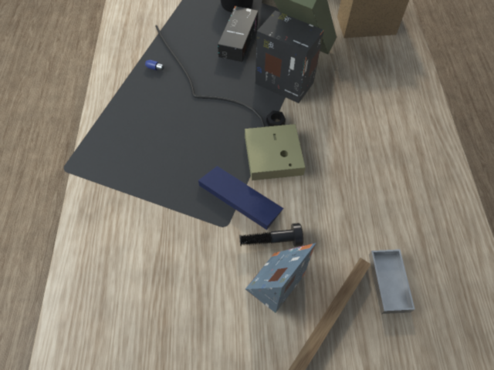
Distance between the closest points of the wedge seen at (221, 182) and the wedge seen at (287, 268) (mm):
42
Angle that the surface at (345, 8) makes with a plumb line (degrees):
0
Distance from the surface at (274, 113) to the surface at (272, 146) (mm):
86
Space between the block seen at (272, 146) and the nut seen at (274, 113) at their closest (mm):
9
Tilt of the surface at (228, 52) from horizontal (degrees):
90
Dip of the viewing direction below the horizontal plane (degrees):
59
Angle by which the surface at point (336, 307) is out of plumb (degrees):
90
